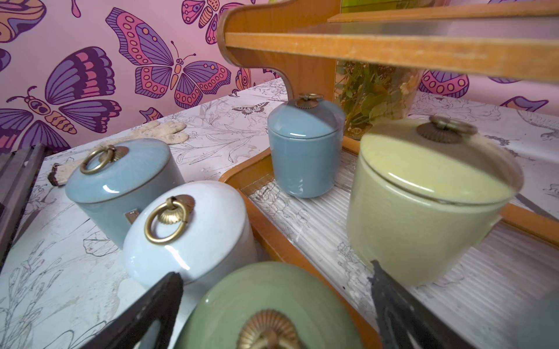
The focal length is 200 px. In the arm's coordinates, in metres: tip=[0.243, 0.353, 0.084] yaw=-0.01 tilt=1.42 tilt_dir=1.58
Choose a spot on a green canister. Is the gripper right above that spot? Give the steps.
Green canister: at (272, 302)
Spot straight below the gripper: (275, 283)
Error right in the image ≈ 0.000 m
Error up in the image ≈ -0.011 m
Image right, in the arm's axes = (cos(yaw), sin(yaw)) = (cos(-0.01), sin(-0.01)) = (1.000, -0.010)
Image up, in the arm's axes = (-sin(yaw), cos(yaw)) = (0.010, 1.000)
Move = error right × image right + error up × image up = 0.000 × (1.000, -0.010) + (-0.011) × (0.010, 1.000) = (0.000, -0.011) m
New position = tip + move = (0.243, 0.353) + (0.000, -0.011) = (0.243, 0.342) m
Distance to move = √(0.000² + (-0.011)²) = 0.011 m
Lined up (within 0.02 m)? 0.011 < 0.02, so yes
